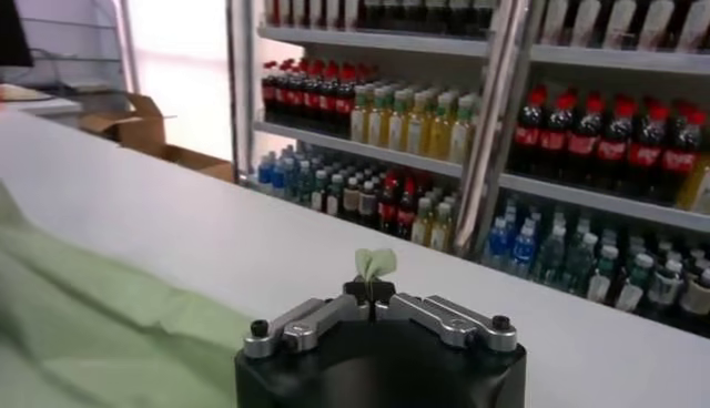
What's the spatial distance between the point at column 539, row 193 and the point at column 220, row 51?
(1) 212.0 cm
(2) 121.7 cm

1

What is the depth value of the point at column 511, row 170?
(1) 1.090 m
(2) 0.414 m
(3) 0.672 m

1

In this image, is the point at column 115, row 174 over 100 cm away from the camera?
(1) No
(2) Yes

1

